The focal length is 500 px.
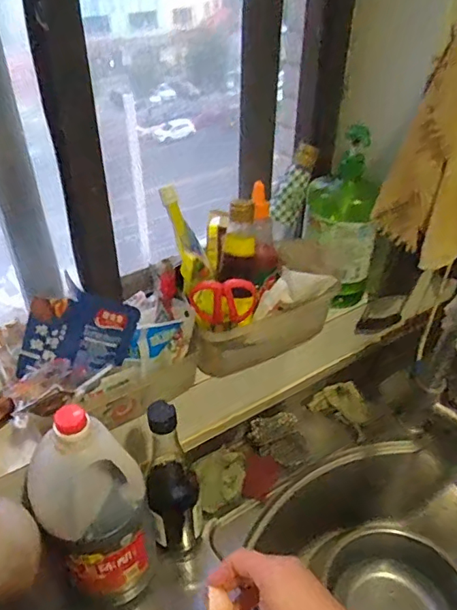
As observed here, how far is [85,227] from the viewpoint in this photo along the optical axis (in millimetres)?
636

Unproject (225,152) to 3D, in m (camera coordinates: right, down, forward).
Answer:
(-0.007, -0.237, 0.797)

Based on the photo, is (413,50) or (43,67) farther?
(413,50)

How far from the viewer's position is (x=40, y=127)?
57.4 cm

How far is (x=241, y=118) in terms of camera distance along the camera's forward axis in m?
0.762

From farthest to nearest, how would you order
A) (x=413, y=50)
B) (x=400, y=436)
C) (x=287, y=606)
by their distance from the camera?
(x=400, y=436), (x=413, y=50), (x=287, y=606)

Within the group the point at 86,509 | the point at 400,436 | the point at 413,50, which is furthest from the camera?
the point at 400,436

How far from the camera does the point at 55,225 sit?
64.0cm

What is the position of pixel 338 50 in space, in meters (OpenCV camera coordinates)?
(0.155, -0.360, 0.738)

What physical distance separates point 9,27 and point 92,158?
0.149 m

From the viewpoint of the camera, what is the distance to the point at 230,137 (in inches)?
30.79

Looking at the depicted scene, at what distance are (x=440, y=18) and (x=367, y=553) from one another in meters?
0.793

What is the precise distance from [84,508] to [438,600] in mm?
611

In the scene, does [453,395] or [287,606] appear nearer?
[287,606]

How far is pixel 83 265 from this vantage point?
2.170 ft

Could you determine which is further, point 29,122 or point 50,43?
point 29,122

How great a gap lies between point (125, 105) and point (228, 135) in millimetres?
165

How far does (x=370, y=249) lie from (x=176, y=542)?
0.501m

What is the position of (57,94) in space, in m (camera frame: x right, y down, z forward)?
(-0.184, -0.224, 0.541)

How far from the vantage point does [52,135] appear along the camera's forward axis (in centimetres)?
57.5

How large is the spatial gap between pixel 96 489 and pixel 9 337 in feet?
0.775

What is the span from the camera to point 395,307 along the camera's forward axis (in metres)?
0.916

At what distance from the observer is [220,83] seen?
2.439 feet
